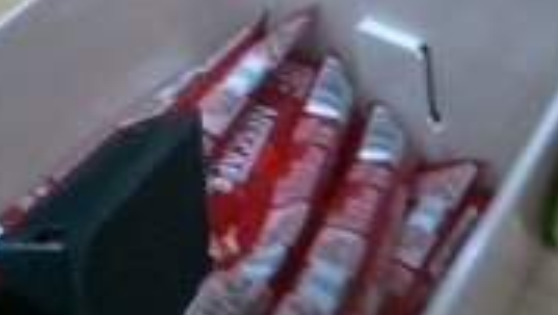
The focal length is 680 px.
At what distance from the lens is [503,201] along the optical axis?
0.403ft

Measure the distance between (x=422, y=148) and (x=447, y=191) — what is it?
3.1 cm

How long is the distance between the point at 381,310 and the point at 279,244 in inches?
1.24

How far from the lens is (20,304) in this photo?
7.1 centimetres

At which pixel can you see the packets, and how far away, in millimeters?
(313, 269), 163 millimeters

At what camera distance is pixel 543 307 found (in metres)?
0.225

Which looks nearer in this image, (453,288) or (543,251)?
(453,288)

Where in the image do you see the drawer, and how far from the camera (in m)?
(10,82), 0.189 m

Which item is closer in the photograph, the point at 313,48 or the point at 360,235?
the point at 360,235

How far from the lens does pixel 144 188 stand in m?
0.082

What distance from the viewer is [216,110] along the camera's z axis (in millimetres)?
194

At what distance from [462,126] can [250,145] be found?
0.071 meters

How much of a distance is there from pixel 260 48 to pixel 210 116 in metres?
0.032

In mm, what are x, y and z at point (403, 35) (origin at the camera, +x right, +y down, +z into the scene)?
(38, -37, 202)

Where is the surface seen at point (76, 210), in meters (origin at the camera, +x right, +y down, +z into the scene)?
(-0.021, 0.005, 0.075)

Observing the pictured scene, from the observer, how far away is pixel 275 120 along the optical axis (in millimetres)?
204

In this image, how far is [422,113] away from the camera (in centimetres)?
22.2

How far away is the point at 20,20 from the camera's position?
7.23 inches
